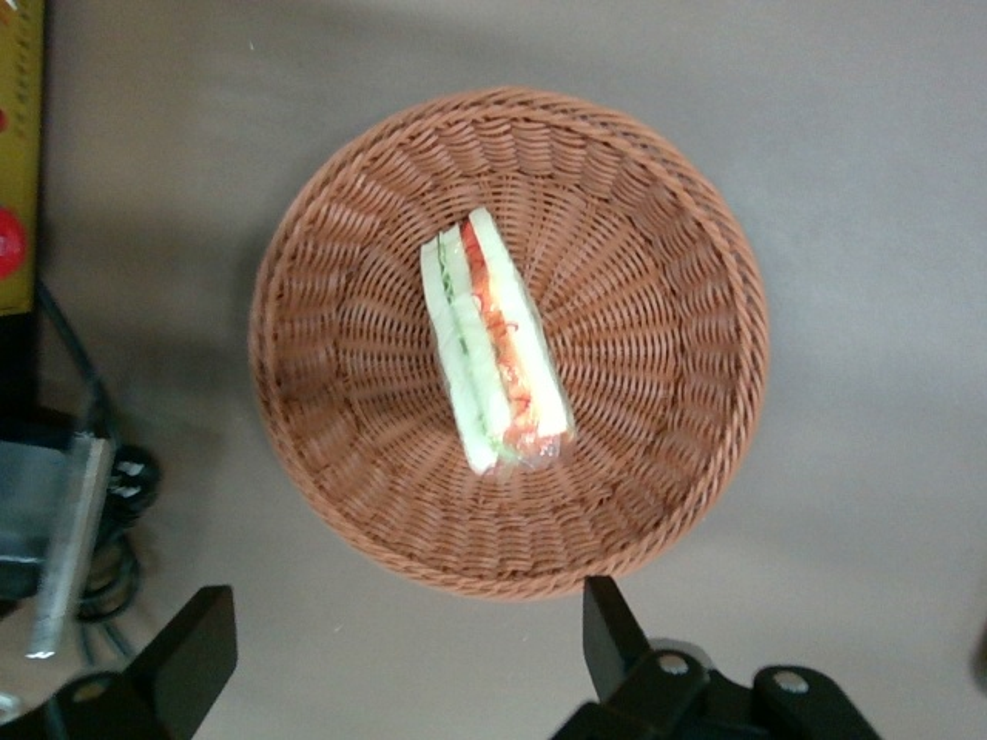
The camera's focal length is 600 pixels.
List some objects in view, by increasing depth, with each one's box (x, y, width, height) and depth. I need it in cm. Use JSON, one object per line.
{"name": "wrapped sandwich", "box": [421, 208, 153, 267], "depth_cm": 27.6}
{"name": "brown wicker basket", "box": [250, 88, 518, 510], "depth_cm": 36.3}

